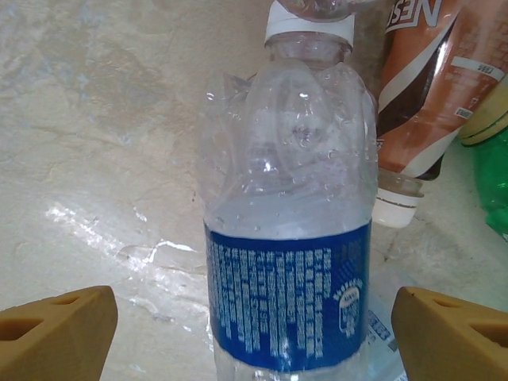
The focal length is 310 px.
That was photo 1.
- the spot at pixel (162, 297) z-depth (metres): 0.189
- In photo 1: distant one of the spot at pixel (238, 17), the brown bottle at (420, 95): spot at pixel (238, 17)
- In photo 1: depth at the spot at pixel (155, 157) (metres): 0.175
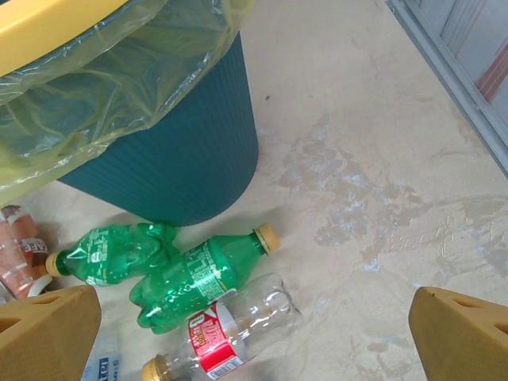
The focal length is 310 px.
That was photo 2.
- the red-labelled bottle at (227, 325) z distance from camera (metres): 0.280
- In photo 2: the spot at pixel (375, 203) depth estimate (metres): 0.358
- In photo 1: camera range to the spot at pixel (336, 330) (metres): 0.090
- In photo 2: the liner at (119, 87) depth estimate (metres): 0.150
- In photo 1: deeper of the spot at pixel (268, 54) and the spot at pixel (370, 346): spot at pixel (268, 54)
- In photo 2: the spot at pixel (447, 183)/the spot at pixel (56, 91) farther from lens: spot at pixel (447, 183)
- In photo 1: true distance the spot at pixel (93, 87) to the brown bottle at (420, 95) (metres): 0.163
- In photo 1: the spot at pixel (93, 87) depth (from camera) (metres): 0.168
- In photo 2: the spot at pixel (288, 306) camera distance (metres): 0.289
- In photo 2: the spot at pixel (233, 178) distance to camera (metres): 0.339
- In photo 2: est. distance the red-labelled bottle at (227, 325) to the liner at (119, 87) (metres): 0.219
